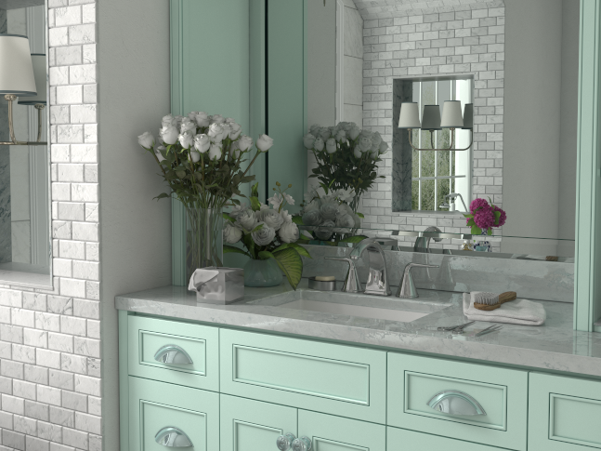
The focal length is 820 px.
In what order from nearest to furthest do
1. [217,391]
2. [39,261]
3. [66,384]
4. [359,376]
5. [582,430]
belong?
1. [582,430]
2. [359,376]
3. [217,391]
4. [66,384]
5. [39,261]

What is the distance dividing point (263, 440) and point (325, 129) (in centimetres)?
123

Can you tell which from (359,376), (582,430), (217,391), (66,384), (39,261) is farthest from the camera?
(39,261)

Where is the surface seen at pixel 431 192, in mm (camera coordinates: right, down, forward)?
(477, -119, 2989)

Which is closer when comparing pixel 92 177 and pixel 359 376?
pixel 359 376

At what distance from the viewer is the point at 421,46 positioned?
2.97 meters

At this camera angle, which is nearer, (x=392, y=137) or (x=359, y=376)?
(x=359, y=376)

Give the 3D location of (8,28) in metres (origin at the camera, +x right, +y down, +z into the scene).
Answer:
(-1.15, -0.78, 3.26)

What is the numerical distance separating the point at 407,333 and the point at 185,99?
1.30m

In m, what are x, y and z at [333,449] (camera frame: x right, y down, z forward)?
(0.10, 0.66, 2.45)

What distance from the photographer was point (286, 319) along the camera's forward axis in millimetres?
2494

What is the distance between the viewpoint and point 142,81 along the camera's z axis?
2.94m

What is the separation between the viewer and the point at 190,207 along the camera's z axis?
294 centimetres

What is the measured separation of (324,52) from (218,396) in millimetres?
1377

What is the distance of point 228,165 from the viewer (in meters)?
2.88

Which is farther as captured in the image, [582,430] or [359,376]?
[359,376]

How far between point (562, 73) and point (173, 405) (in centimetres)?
170

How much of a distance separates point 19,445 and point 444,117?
1981mm

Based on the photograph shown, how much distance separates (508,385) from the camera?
84.0 inches

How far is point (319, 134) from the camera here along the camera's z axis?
323 cm

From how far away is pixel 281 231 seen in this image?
3061 mm

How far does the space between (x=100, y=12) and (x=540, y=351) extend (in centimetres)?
178

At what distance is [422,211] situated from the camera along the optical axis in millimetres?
3016
